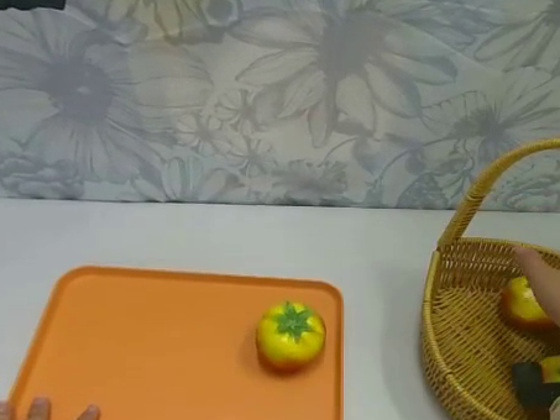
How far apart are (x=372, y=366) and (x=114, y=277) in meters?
0.295

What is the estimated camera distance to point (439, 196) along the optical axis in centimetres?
74.0

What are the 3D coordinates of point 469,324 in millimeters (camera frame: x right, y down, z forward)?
(211, 141, 614)

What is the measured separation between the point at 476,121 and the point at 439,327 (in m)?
0.256

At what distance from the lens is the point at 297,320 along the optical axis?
554 mm

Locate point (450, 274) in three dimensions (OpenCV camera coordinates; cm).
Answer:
(19.8, 8.3, 65.0)

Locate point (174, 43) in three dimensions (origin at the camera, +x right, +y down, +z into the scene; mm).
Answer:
(-94, -169, 584)

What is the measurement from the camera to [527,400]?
1.489 feet

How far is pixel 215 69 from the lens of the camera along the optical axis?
611mm

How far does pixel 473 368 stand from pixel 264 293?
0.241 m

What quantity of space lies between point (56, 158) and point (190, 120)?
0.159 m

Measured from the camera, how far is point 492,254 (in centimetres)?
63.1

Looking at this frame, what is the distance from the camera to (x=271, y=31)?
0.569m

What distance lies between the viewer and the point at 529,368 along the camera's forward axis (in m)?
0.452

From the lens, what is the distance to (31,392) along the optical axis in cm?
55.6

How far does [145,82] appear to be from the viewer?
0.617 meters
